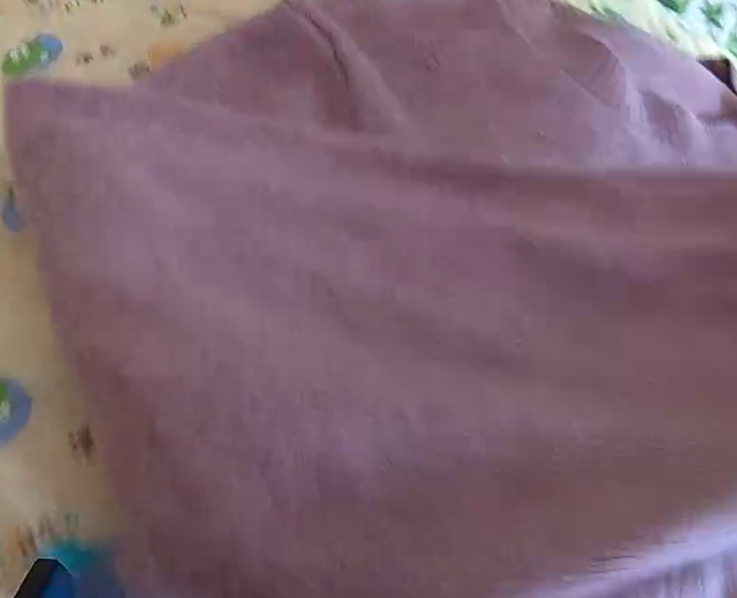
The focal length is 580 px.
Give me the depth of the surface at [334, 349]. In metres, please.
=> 0.131 metres
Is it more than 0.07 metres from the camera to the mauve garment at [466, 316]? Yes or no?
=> yes
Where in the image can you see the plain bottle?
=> plain bottle not found
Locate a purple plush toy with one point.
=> no purple plush toy in this image
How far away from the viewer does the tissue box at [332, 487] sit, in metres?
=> tissue box not visible
